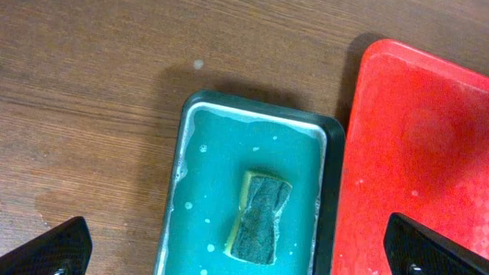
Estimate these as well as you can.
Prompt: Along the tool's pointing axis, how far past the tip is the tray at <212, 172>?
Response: That'd be 210 millimetres.

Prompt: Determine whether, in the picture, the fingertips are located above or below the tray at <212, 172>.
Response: The fingertips appear below the tray at <212, 172> in the picture.

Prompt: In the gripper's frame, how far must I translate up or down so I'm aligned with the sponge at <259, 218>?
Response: Move 164 millimetres down.

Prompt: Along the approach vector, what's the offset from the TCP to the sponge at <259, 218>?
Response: That'd be 181 millimetres.

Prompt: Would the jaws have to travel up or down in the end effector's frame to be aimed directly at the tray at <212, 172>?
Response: The gripper should go down.

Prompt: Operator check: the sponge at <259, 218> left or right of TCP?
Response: Right for the sponge at <259, 218>.

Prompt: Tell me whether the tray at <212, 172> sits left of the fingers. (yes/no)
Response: Yes

